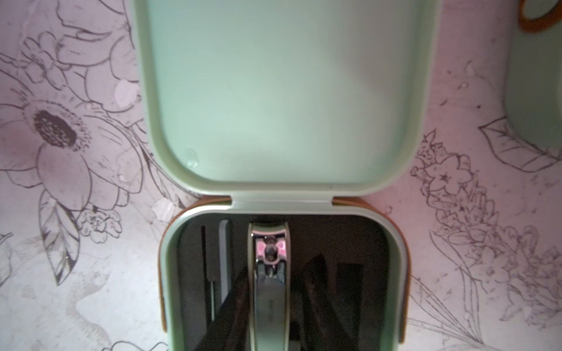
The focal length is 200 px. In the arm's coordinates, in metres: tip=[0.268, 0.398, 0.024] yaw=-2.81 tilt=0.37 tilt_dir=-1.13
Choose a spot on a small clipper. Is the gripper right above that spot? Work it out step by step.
Small clipper: at (268, 238)
Going straight down, the gripper lands at: (277, 283)
Error right in the picture ≈ -0.004 m
Error up in the picture ≈ 0.025 m
Picture right, in the arm's axes = (cos(yaw), sin(yaw)) = (cos(-2.81), sin(-2.81)) = (-0.946, -0.326)
Picture up, in the arm's axes = (-sin(yaw), cos(yaw)) = (0.326, -0.946)
Move = error right × picture right + error up × picture up = -0.004 × (-0.946, -0.326) + 0.025 × (0.326, -0.946) = (0.012, -0.022) m
Goal = tip + move = (0.268, 0.398) + (0.012, -0.022) = (0.280, 0.376) m
Length of the move = √(0.012² + (-0.022)²) = 0.025 m
Lined up (within 0.02 m)? 0.025 ≥ 0.02, so no
